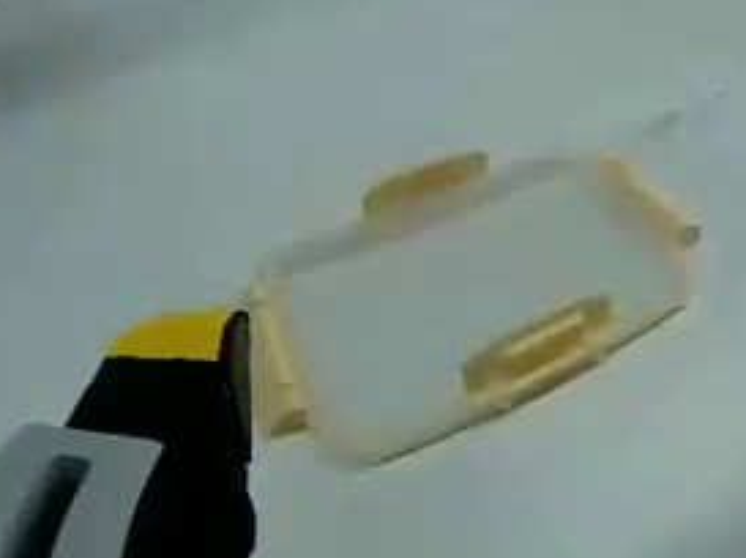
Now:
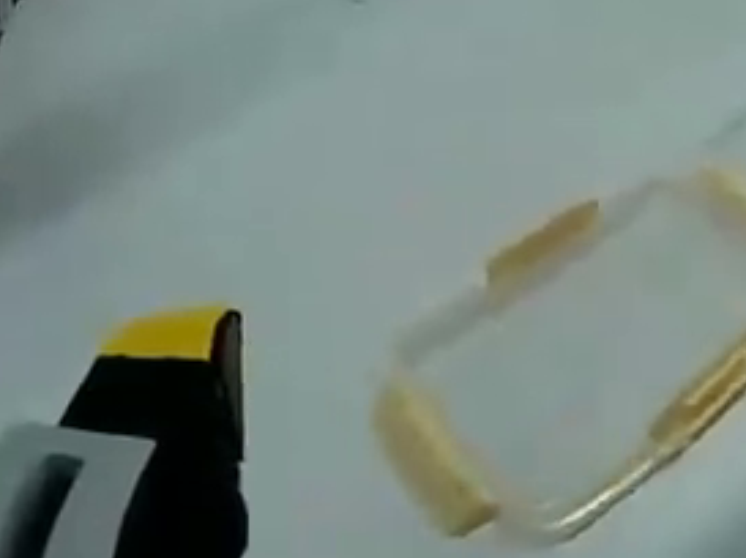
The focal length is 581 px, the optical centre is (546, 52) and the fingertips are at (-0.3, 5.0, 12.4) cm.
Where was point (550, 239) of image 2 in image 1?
[424, 183]
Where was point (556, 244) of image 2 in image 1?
[431, 191]
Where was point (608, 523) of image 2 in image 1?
[418, 460]
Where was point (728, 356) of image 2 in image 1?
[557, 319]
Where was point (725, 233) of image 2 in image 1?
[613, 217]
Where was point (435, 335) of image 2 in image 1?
[305, 257]
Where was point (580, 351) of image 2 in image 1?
[434, 295]
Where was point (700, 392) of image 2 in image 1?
[521, 348]
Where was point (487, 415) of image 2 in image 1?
[330, 334]
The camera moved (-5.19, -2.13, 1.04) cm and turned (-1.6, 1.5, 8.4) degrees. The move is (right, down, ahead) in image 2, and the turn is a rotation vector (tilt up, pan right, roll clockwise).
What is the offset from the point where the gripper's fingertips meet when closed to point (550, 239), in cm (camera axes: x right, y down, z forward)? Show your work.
Same point in image 1: (424, 183)
Lens distortion: small
Corrected for the turn = (424, 183) rotated by (1.6, -1.5, -8.4) degrees = (428, 184)
Shift in x = 428 − 550 = -122 px
Pixels from centre = 428 − 546 = -118 px
Depth = (focal length × move right − pixels from centre × move ahead) / shift = (581 × (-5.19) − (-118) × 1.04) / (-122) = (-3015.39 − (-122.72)) / (-122) = -2892.67 / (-122) = 23.7 cm
Right of the camera ≈ 0.2 cm
Down from the camera ≈ 7.9 cm
From the fingertips = (right, down, depth) − fingertips = (0.2, 7.9, 23.7) − (-0.3, 5.0, 12.4) = (0.5, 2.9, 11.3) cm
Between the fingers? no
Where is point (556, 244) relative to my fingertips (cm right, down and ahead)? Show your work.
Same point in image 1: (431, 191)
Lens distortion: small
Corrected for the turn = (431, 191) rotated by (1.6, -1.5, -8.4) degrees = (436, 191)
Shift in x = 436 − 556 = -120 px
Pixels from centre = 436 − 546 = -110 px
Depth = (focal length × move right − pixels from centre × move ahead) / shift = (581 × (-5.19) − (-110) × 1.04) / (-120) = (-3015.39 − (-114.4)) / (-120) = -2900.99 / (-120) = 24.2 cm
Right of the camera ≈ 0.4 cm
Down from the camera ≈ 8.3 cm
From the fingertips = (right, down, depth) − fingertips = (0.4, 8.3, 24.2) − (-0.3, 5.0, 12.4) = (0.7, 3.3, 11.8) cm
Between the fingers? no
